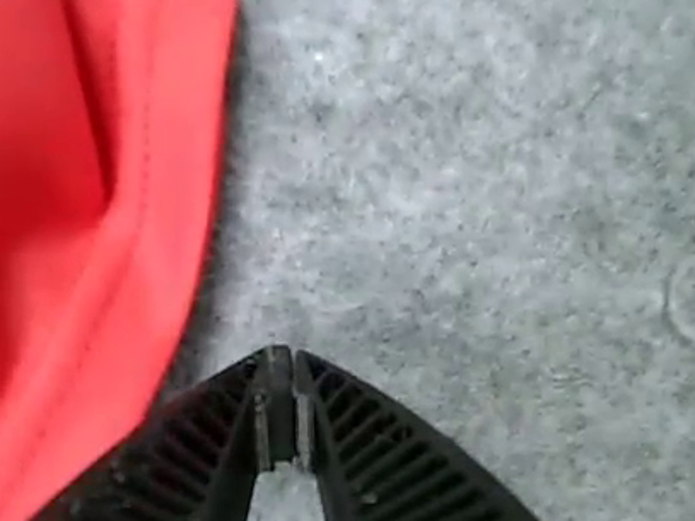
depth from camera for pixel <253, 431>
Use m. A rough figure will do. 0.11 meters
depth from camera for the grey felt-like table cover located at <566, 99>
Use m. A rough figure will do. 0.13 meters
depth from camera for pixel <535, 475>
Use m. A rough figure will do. 0.14 meters
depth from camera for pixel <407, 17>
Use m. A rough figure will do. 0.12 meters
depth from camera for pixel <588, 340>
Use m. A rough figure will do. 0.14 meters
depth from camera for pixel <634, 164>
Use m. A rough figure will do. 0.14 meters
